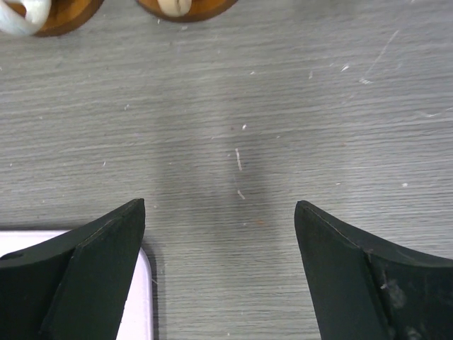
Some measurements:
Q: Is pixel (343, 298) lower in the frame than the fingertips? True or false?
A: True
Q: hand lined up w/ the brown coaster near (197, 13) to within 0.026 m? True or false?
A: False
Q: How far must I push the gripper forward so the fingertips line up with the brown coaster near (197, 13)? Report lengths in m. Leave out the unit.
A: 0.140
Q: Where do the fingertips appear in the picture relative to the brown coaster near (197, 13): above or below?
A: Below
